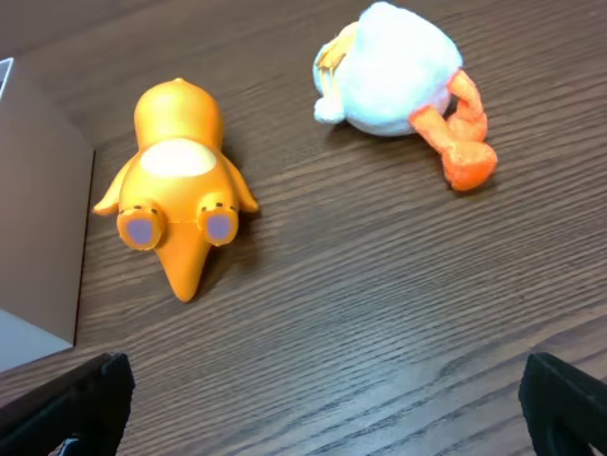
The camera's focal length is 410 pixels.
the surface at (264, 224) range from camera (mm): 278
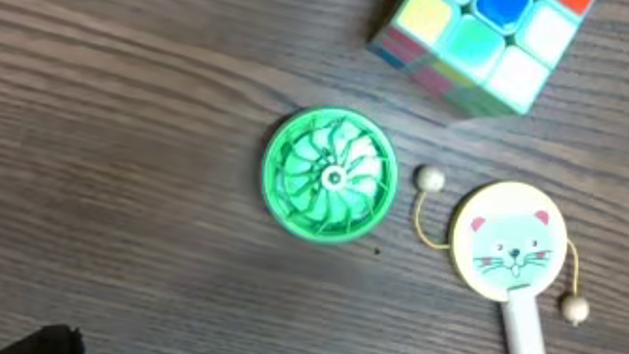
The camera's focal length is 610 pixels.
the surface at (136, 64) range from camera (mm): 248
